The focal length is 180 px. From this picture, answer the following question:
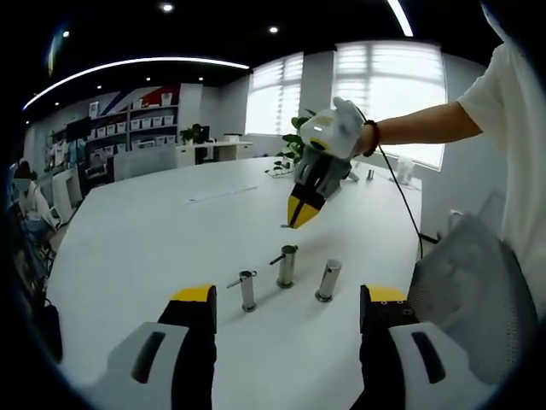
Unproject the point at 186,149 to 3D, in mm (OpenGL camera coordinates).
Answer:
(-1642, 980, -2552)

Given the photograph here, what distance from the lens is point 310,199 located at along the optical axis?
0.268 meters

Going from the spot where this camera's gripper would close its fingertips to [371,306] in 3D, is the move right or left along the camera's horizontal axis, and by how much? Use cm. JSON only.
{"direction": "right", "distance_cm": 4.3}

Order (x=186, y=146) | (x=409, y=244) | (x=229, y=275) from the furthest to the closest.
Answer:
(x=186, y=146)
(x=409, y=244)
(x=229, y=275)

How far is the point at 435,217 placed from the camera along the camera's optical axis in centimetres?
170.6

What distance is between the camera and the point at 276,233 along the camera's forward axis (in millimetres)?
390

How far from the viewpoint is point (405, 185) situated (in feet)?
3.437

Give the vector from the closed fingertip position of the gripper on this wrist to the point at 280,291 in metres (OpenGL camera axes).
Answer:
(-0.011, -0.062, -0.126)

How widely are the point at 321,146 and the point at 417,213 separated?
613 mm

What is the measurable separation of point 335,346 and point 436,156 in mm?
2423

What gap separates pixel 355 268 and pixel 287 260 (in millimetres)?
143

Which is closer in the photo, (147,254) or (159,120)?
(147,254)

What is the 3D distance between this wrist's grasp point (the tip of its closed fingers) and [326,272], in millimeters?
110

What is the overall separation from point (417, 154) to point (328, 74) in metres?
1.826

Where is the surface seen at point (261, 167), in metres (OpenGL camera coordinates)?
(-0.141, 0.236, -1.031)

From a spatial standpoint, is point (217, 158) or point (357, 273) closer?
point (357, 273)

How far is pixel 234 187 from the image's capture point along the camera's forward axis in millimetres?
664

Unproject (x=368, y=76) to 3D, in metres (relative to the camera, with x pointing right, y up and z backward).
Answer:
(1.186, 1.896, -1.885)

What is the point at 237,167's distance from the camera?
99.4 centimetres

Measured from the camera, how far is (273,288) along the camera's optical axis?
0.808 feet

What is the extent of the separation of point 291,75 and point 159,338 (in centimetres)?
382.0

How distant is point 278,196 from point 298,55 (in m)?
3.517

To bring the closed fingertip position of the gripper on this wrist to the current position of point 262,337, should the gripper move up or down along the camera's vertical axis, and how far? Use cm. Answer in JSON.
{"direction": "down", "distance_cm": 9.1}

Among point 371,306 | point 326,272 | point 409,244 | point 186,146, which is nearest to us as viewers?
point 371,306

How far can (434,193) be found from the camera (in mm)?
1671

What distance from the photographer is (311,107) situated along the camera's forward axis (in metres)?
2.642

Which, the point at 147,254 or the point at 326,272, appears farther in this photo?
the point at 147,254
